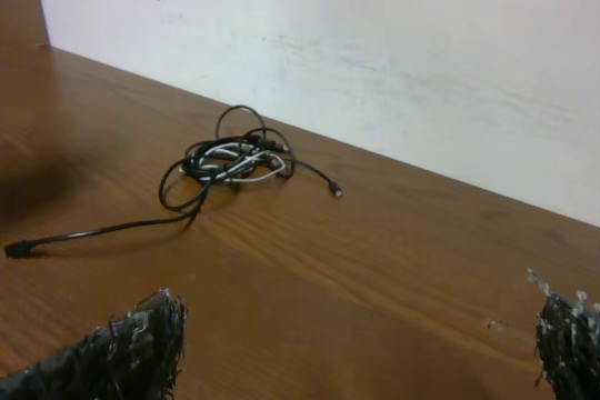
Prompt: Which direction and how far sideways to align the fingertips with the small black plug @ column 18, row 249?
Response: left by 29 cm

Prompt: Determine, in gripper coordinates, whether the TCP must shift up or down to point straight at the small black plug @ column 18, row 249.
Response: down

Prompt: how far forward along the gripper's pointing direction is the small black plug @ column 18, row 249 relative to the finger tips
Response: 19 cm

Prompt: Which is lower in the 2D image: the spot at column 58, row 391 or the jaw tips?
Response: the spot at column 58, row 391

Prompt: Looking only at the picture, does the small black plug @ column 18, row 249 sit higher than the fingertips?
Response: yes

